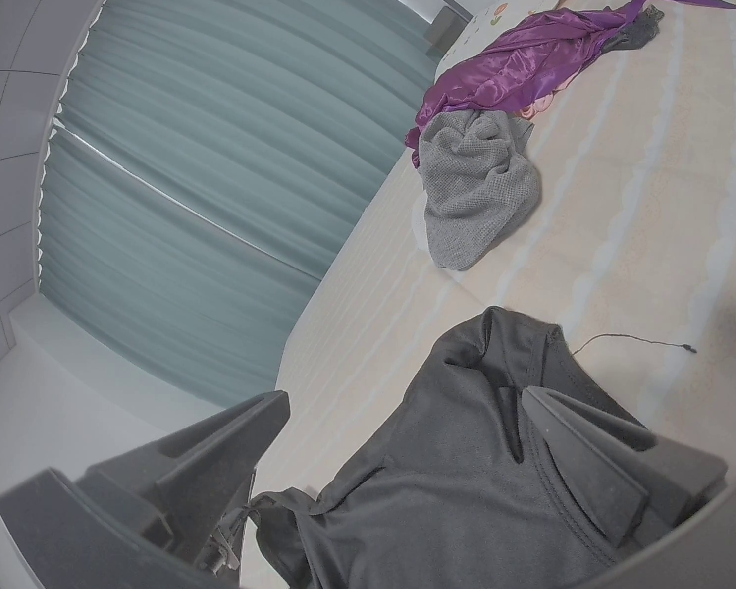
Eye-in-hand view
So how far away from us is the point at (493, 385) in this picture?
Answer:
18.7 cm.
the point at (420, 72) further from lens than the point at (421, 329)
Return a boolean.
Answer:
True
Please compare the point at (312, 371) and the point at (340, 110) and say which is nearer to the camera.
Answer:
The point at (312, 371).
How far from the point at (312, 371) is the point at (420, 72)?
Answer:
162.2 cm.
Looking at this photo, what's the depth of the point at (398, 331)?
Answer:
37.0 cm.
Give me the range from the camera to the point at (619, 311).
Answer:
11.6 cm.
